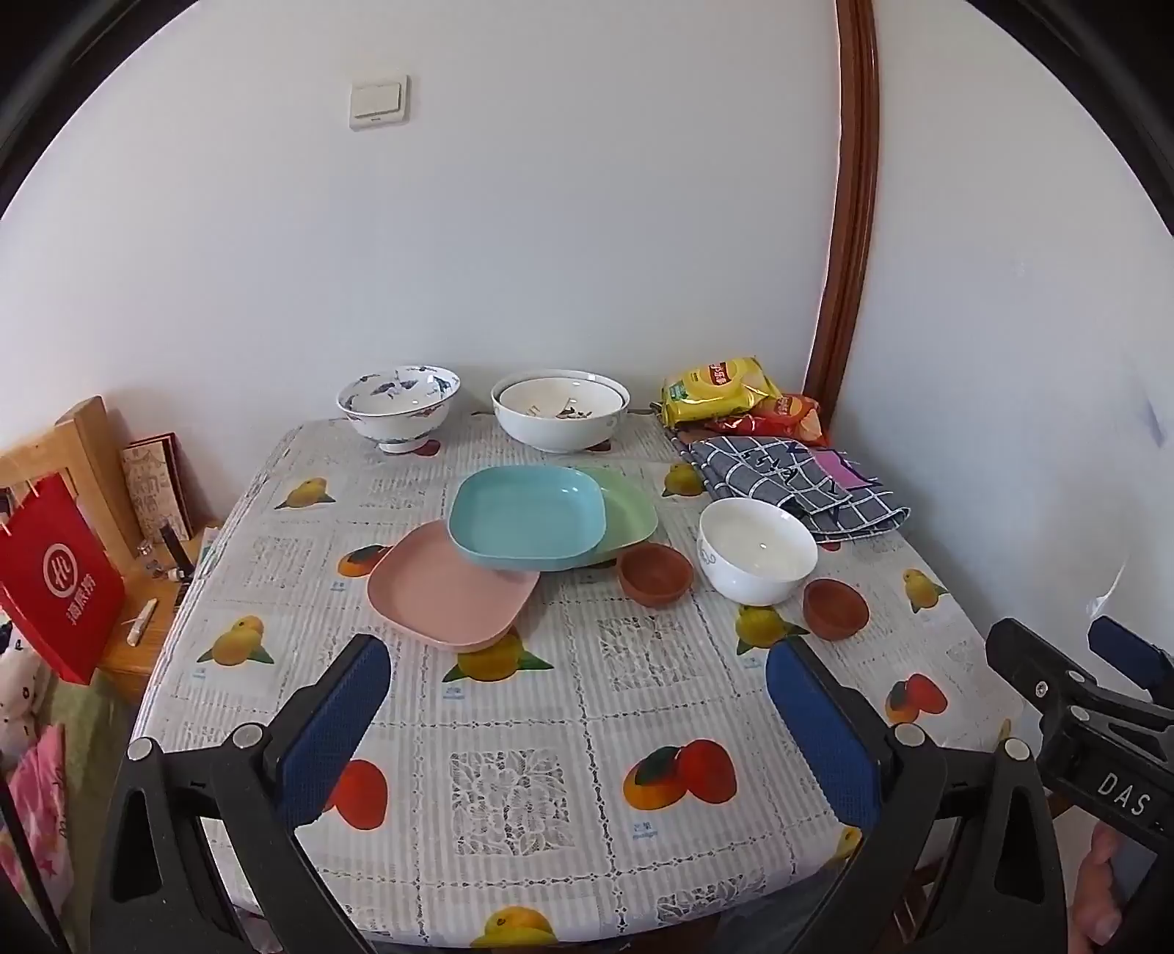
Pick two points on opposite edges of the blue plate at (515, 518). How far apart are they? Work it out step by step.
True size ~ 14.5 cm
Edges: (448, 518), (605, 518)
Size in the image = 605 - 448 = 157 px
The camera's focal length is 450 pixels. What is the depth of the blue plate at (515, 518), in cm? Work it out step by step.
Distance = focal length * true size / size in the image = 450 * 14.5 / 157 = 41.6 cm
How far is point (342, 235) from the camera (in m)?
0.524
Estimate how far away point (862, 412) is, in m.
0.711
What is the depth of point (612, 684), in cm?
33.7
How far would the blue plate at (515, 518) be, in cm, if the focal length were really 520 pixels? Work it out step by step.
Distance = focal length * true size / size in the image = 520 * 14.5 / 157 = 48.0 cm
